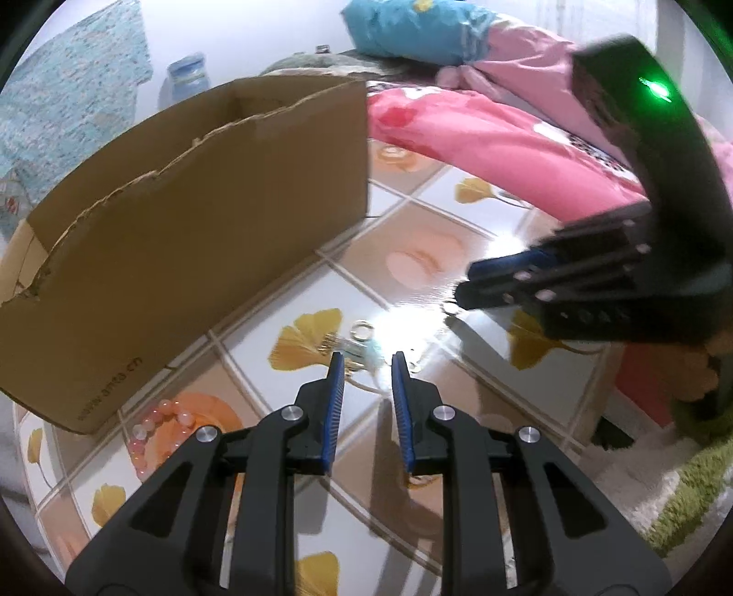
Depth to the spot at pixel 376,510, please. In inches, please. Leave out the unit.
4.0
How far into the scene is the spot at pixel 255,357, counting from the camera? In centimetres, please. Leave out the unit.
15.2
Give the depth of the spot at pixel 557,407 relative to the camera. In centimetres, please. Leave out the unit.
12.6
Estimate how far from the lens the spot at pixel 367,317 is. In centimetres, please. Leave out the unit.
16.9
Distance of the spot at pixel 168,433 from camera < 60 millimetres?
no
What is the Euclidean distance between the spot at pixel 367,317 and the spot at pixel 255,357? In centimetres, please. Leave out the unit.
7.1
